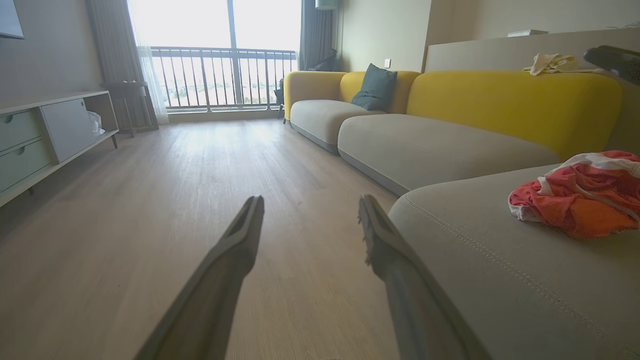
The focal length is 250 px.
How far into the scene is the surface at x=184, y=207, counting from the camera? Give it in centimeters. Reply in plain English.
The range from the camera to the surface at x=184, y=207 is 120.3 cm.
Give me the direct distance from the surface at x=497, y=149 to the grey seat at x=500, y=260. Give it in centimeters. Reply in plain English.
The surface at x=497, y=149 and the grey seat at x=500, y=260 are 72.0 cm apart.
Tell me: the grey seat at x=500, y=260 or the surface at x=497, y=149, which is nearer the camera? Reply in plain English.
Of the grey seat at x=500, y=260 and the surface at x=497, y=149, the lower depth value goes to the grey seat at x=500, y=260.
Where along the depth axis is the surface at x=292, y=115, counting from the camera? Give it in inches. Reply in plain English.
Measured from the camera, the surface at x=292, y=115 is 105.6 in away.
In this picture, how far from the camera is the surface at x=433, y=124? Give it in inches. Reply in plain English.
The distance between the lens and the surface at x=433, y=124 is 52.3 in.
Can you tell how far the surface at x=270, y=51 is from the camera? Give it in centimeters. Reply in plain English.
Along the camera's viewing axis, the surface at x=270, y=51 is 331.0 cm out.
